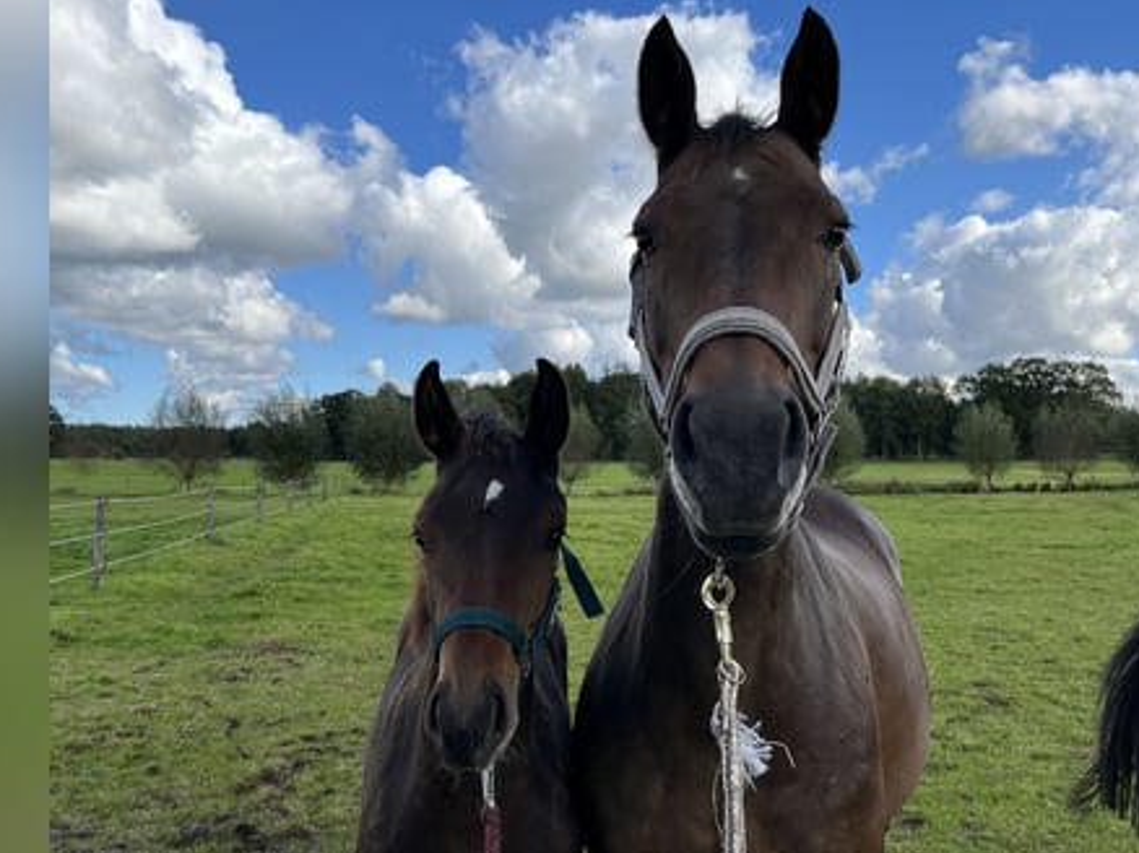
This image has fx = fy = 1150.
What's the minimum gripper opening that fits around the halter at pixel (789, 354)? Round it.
About 9 inches
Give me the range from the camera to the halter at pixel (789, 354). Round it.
About 47 inches
